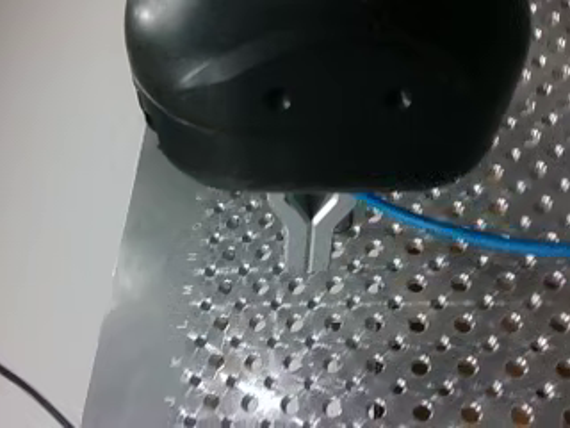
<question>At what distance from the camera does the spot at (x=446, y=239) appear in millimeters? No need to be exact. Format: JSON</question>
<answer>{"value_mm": 273}</answer>
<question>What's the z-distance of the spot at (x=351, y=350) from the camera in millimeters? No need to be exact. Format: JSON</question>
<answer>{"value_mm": 260}</answer>
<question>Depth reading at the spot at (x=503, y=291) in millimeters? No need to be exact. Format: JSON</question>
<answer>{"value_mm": 255}</answer>
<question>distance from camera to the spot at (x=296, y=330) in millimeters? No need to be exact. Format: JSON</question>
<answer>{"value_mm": 272}</answer>
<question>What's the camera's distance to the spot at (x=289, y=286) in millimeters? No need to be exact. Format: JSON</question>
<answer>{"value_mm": 285}</answer>
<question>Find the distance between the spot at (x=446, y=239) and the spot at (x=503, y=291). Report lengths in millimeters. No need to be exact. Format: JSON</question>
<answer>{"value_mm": 36}</answer>
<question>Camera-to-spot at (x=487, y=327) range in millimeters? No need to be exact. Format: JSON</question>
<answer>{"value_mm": 249}</answer>
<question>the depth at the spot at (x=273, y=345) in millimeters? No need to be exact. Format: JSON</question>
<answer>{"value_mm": 273}</answer>
